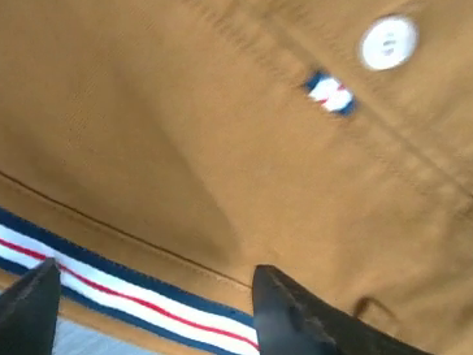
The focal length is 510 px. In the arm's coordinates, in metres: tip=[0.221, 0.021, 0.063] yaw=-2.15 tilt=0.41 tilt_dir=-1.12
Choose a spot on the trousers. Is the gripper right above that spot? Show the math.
Trousers: at (209, 90)
Where the gripper would land: (149, 242)
Error right in the image ≈ 0.018 m
Error up in the image ≈ 0.048 m
Image right, in the arm's axes = (cos(yaw), sin(yaw)) = (cos(-2.15), sin(-2.15)) = (-0.547, -0.837)
Image up, in the arm's axes = (-sin(yaw), cos(yaw)) = (0.837, -0.547)
Move = error right · image right + error up · image up = 0.018 · (-0.547, -0.837) + 0.048 · (0.837, -0.547) = (0.030, -0.041) m
Goal = tip + move = (0.221, 0.021) + (0.030, -0.041) = (0.251, -0.020) m
Length of the move = √(0.030² + (-0.041)²) = 0.051 m
Lined up (within 0.02 m)? 0.051 ≥ 0.02, so no
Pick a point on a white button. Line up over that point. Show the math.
White button: at (387, 40)
Where the gripper would land: (149, 242)
Error right in the image ≈ 0.070 m
Error up in the image ≈ 0.060 m
Image right, in the arm's axes = (cos(yaw), sin(yaw)) = (cos(-2.15), sin(-2.15)) = (-0.547, -0.837)
Image up, in the arm's axes = (-sin(yaw), cos(yaw)) = (0.837, -0.547)
Move = error right · image right + error up · image up = 0.070 · (-0.547, -0.837) + 0.060 · (0.837, -0.547) = (0.012, -0.091) m
Goal = tip + move = (0.221, 0.021) + (0.012, -0.091) = (0.233, -0.070) m
Length of the move = √(0.012² + (-0.091)²) = 0.092 m
Lined up before moving (within 0.02 m)? 0.092 ≥ 0.02, so no
